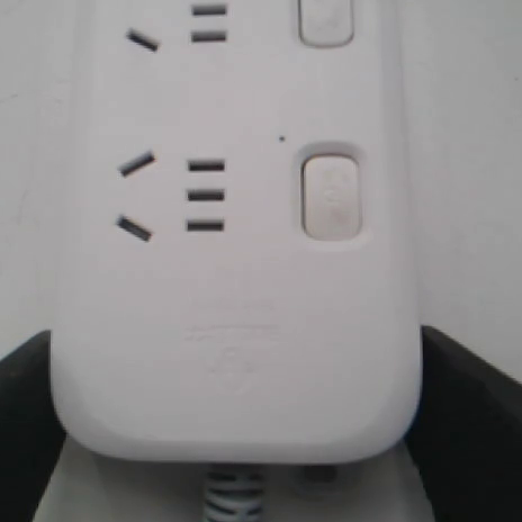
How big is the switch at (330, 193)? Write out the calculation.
Real size ≈ 1.7 cm
Opposite edges: (330, 155), (332, 239)
Apparent size = √((332 − 330)² + (239 − 155)²) = 84 px
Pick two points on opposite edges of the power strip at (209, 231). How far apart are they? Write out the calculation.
Real size ≈ 6.8 cm
Opposite edges: (66, 231), (407, 231)
Apparent size = 407 − 66 = 341 px
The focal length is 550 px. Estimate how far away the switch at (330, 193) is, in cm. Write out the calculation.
Distance = focal length × real size ÷ apparent size = 550 × 1.7 ÷ 84 = 11.1 cm
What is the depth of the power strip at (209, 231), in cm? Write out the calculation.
Distance = focal length × real size ÷ apparent size = 550 × 6.8 ÷ 341 = 11.0 cm
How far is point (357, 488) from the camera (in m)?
0.125
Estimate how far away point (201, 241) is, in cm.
10.9
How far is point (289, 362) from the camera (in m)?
0.102
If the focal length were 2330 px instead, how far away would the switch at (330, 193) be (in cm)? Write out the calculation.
Distance = focal length × real size ÷ apparent size = 2330 × 1.7 ÷ 84 = 47.2 cm
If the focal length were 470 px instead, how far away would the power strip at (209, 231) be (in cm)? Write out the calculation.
Distance = focal length × real size ÷ apparent size = 470 × 6.8 ÷ 341 = 9.4 cm
